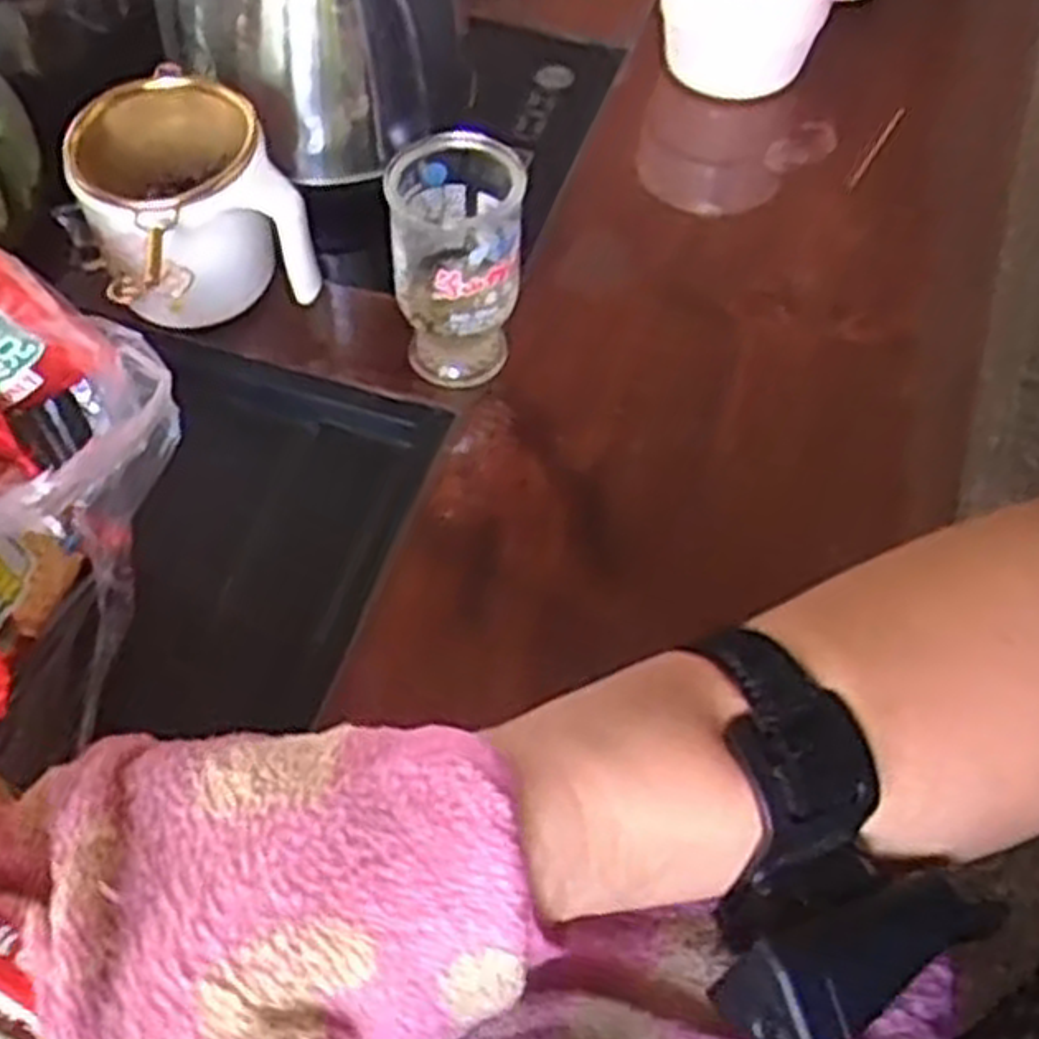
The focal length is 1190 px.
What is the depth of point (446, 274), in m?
0.43
